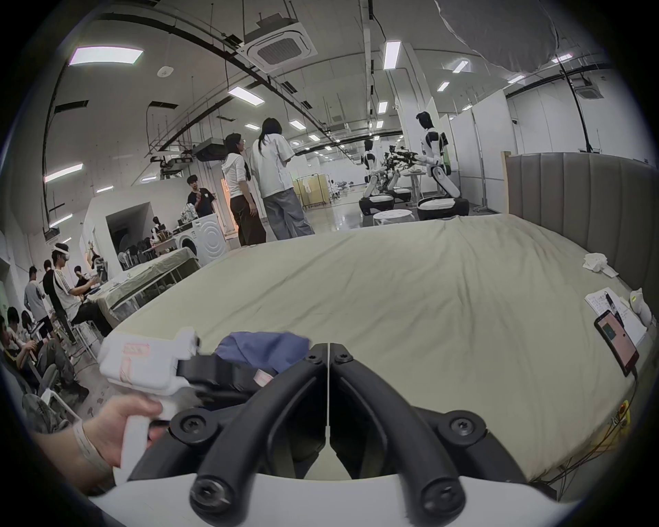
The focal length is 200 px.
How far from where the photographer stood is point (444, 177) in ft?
6.792

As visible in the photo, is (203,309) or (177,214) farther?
(177,214)

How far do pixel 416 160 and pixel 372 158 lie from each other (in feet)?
5.172

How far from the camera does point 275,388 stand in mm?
67

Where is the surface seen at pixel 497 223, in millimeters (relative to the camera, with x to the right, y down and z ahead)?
(804, -192, 696)

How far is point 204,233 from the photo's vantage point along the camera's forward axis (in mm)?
2492

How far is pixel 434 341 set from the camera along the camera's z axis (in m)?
0.279

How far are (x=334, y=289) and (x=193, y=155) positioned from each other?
799.4 centimetres

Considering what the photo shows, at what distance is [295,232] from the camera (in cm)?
201.4

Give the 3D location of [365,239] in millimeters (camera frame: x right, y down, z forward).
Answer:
(167, -114, 889)

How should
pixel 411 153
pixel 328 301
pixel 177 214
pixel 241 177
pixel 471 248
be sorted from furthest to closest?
pixel 177 214, pixel 411 153, pixel 241 177, pixel 471 248, pixel 328 301

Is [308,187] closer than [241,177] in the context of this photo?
No

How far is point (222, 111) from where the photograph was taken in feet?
17.001

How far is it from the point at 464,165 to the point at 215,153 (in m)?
7.516

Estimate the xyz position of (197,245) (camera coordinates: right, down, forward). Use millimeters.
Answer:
(-1909, -266, 2401)

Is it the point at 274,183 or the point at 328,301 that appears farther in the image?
the point at 274,183

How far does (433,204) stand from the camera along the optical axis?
2.162 meters

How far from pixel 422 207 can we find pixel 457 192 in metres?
0.545

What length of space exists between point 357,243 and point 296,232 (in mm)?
1267

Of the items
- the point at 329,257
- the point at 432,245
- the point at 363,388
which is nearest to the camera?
the point at 363,388

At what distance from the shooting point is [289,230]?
2045 millimetres

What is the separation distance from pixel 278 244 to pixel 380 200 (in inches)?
116.06

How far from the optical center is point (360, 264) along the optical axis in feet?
2.084
